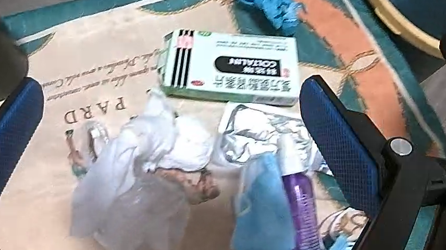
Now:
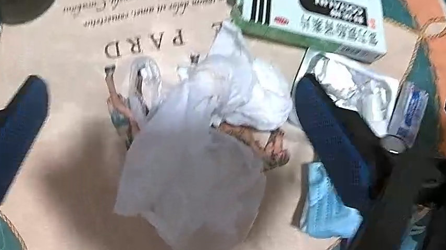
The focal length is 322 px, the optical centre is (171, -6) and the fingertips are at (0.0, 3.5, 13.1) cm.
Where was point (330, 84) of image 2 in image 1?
[249, 129]
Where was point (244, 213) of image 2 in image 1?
[173, 238]
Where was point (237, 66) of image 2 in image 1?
[156, 123]
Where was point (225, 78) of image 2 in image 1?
[144, 133]
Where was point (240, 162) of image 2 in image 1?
[167, 197]
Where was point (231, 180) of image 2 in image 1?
[161, 211]
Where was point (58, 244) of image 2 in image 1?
out of view
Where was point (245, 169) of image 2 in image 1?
[171, 203]
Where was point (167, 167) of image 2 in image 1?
[108, 201]
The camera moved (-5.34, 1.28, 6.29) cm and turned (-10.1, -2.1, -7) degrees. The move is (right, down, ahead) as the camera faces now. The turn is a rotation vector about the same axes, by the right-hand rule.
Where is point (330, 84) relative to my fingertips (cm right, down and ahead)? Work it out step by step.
Same point in image 1: (249, 129)
Lens distortion: too large to triangulate
Depth by eye ~ 21.7 cm
Right of the camera ~ 12.1 cm
Down from the camera ~ 6.9 cm
Offset = (right, down, depth) - fingertips = (12.1, 6.9, 21.7) - (0.0, 3.5, 13.1) = (12.1, 3.4, 8.6) cm
Would closing now pinch that exact spot? no
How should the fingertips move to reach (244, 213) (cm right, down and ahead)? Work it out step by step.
Same point in image 1: (173, 238)
Lens distortion: too large to triangulate
Depth by eye ~ 15.4 cm
Right of the camera ~ 4.3 cm
Down from the camera ~ 13.0 cm
Offset = (right, down, depth) - fingertips = (4.3, 13.0, 15.4) - (0.0, 3.5, 13.1) = (4.3, 9.5, 2.3) cm
Would closing now pinch that exact spot? no
